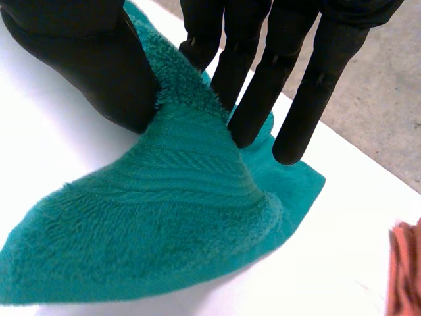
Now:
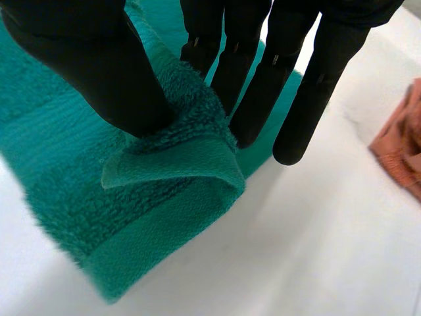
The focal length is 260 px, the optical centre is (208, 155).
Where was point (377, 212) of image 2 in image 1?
out of view
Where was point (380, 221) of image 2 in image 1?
out of view
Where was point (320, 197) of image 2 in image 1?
out of view
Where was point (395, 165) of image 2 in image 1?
out of view
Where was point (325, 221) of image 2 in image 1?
out of view
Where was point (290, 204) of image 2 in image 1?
out of view
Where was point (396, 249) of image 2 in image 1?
out of view
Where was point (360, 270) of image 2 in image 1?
out of view
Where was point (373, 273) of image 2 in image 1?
out of view
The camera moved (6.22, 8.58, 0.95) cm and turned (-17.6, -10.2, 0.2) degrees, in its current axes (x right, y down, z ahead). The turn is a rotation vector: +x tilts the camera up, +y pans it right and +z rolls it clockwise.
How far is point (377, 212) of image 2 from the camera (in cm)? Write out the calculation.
Match in image 1: out of view, so can't triangulate
Depth ≈ 20.1 cm
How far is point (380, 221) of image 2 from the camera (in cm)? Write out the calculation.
Match in image 1: out of view, so can't triangulate
Depth ≈ 19.8 cm
